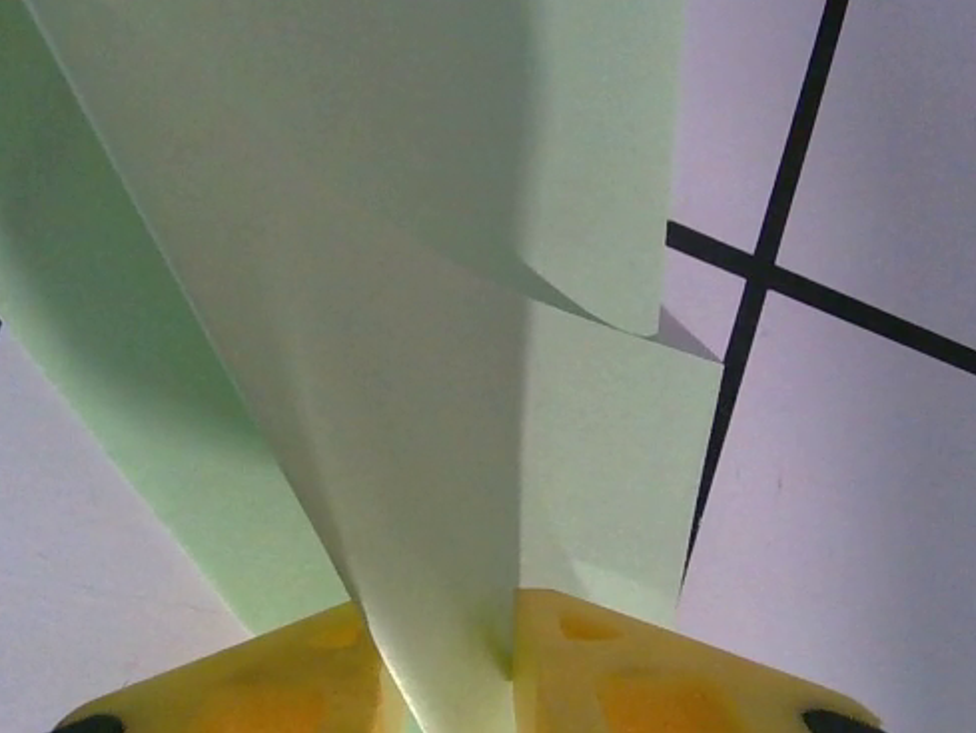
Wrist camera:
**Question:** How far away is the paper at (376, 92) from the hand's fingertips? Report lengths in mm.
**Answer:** 70

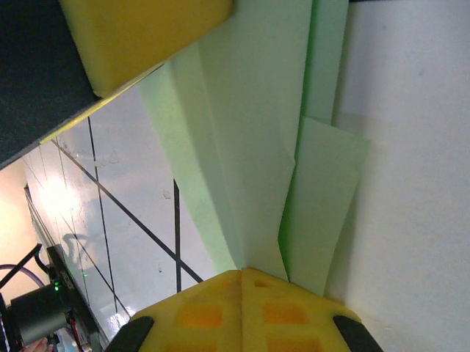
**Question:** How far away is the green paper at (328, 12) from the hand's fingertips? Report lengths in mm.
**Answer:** 78

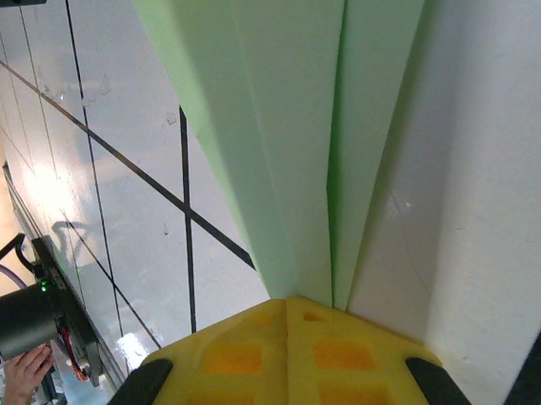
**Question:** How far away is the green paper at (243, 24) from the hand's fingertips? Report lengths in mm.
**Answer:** 69

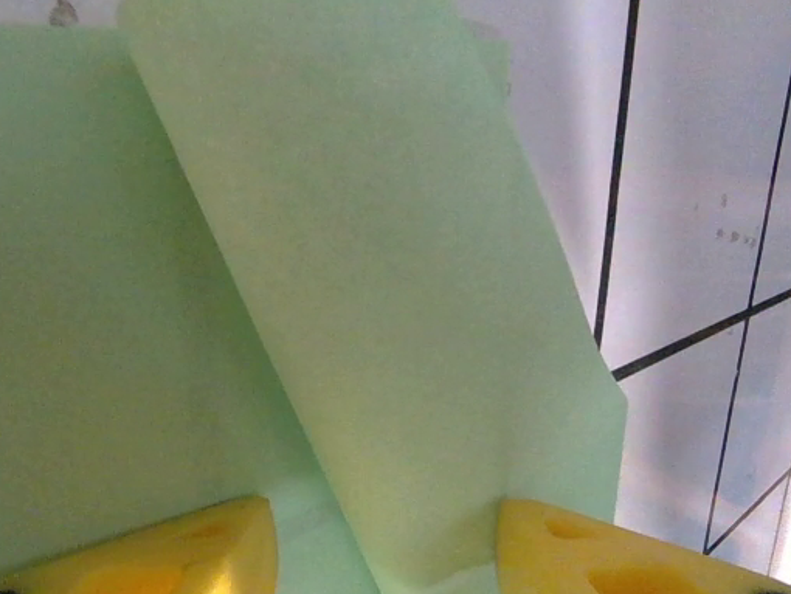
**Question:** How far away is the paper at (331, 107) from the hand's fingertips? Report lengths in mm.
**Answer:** 62

